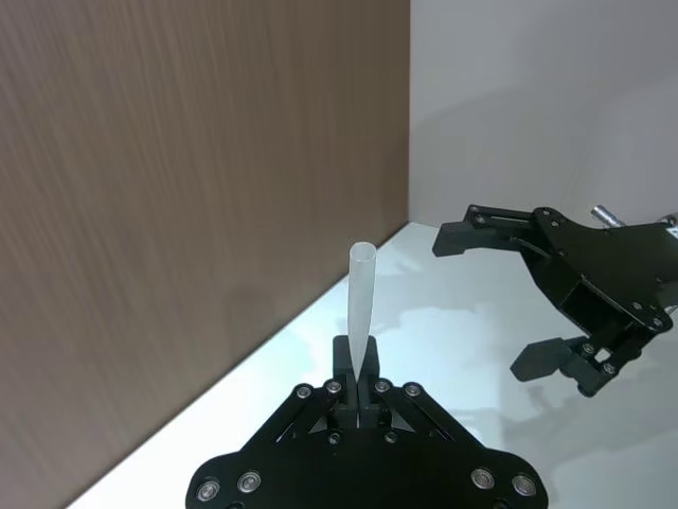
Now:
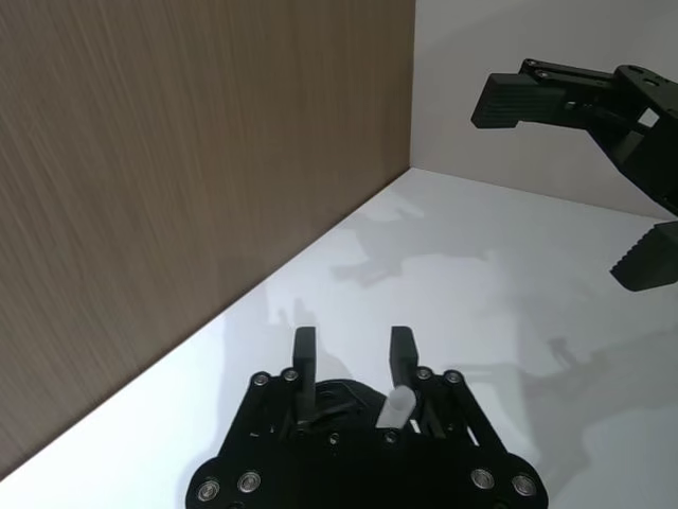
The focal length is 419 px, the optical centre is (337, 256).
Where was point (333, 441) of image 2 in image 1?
on the gripper
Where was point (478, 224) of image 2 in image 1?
[469, 279]
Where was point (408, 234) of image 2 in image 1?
[406, 288]
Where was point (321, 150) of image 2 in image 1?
[330, 214]
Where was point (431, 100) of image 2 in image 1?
[427, 166]
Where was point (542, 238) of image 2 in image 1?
[526, 293]
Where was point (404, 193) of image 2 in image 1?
[403, 248]
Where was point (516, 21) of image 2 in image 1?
[499, 107]
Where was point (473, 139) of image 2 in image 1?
[464, 201]
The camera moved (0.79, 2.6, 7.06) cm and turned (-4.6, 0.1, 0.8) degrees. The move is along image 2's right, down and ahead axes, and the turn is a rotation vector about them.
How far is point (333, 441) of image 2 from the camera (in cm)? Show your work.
Match in image 1: it moves with the camera, so can't triangulate
Depth ≈ 13.9 cm
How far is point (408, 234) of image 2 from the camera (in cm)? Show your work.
Match in image 1: (406, 288)
Lens distortion: small
Corrected for the turn = (406, 288) rotated by (4.6, -0.1, -0.8) degrees = (405, 253)
Shift in y = 253 - 234 = 19 px
Pixels from centre = 253 - 256 = -3 px
Depth = (focal length * move down - pixels from centre * move ahead) / shift = (419 * 2.6 - (-3) * 7.06) / 19 = (1089.4 - (-21.18)) / 19 = 1110.58 / 19 = 58.5 cm
